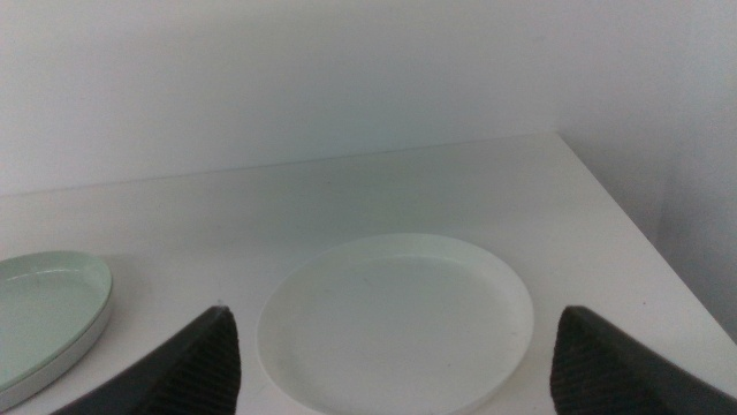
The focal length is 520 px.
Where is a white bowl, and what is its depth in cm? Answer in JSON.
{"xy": [399, 317], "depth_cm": 37.1}
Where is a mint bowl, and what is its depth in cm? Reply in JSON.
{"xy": [47, 312], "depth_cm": 42.8}
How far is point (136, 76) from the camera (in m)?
0.602
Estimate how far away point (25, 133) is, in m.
0.639
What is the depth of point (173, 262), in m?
0.479
